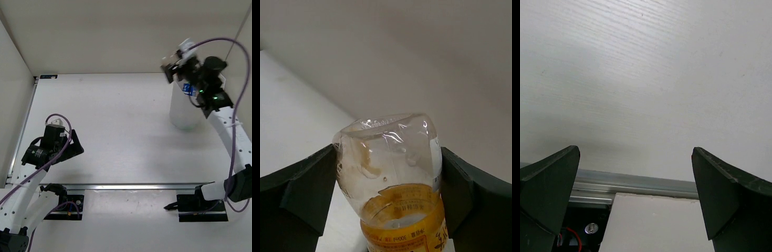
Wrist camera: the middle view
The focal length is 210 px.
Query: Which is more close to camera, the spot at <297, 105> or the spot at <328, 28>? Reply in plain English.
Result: The spot at <328, 28> is closest.
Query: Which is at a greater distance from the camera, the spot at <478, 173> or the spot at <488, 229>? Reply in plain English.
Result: Looks like the spot at <478, 173>.
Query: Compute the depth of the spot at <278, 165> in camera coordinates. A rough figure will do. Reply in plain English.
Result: Close to 52 centimeters.
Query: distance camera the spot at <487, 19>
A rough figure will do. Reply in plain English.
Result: About 34 centimeters from the camera.
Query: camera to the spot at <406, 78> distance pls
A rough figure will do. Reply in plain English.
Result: Approximately 50 centimeters.
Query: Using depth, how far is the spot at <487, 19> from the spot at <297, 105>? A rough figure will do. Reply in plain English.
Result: That's roughly 56 centimeters.
